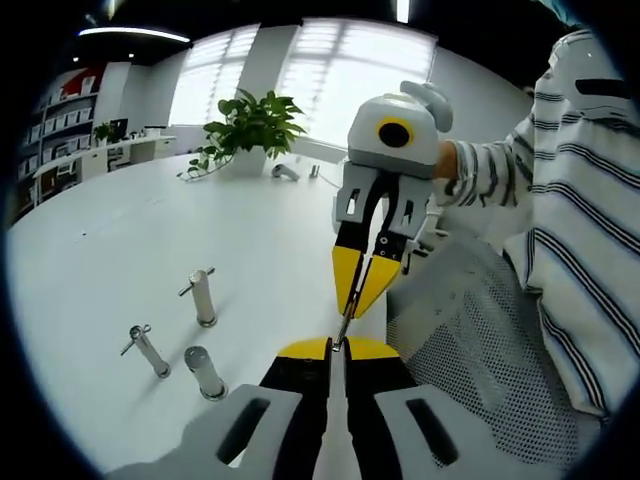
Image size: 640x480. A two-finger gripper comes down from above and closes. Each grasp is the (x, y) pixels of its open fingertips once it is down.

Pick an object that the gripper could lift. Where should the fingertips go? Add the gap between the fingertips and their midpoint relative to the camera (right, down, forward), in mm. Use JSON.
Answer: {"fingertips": [[184, 385], [228, 367]], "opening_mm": 42, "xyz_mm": [-97, 101, 115]}

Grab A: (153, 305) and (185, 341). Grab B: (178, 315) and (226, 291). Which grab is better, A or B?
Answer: B

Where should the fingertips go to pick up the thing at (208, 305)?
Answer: [[186, 283], [218, 318]]

